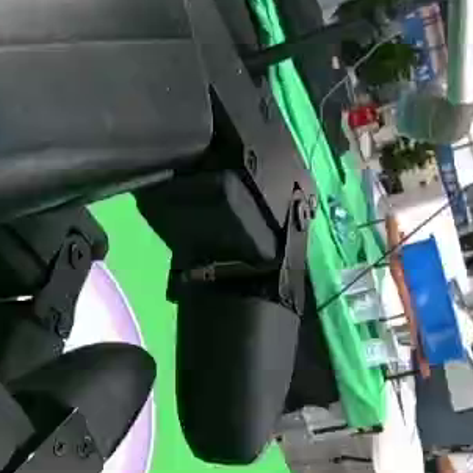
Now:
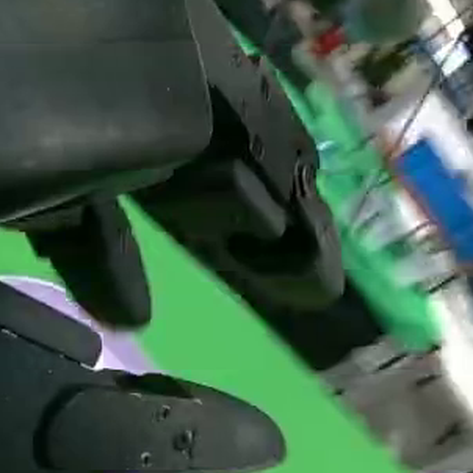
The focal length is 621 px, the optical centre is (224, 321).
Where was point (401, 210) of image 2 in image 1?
[387, 295]
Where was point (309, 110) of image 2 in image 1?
[338, 176]
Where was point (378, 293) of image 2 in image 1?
[346, 361]
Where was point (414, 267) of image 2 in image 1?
[382, 350]
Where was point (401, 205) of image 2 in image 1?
[388, 291]
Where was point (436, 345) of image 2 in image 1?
[378, 427]
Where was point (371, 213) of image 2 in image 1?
[364, 289]
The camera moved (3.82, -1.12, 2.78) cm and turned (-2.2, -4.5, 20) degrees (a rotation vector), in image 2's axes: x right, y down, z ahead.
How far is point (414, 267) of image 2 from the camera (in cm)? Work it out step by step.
Same point in image 1: (382, 350)
Lens distortion: small
Corrected for the turn = (382, 350) rotated by (2.2, 4.5, -20) degrees = (430, 261)
Disparity in x = 430 - 414 = 16 px
Pixels from centre = 430 - 224 = 206 px
Depth = (focal length × move right - pixels from centre × move ahead) / disparity = (621 × 3.82 - 206 × 2.78) / 16 = (2372.22 - 572.68) / 16 = 1799.54 / 16 = 112.5 cm
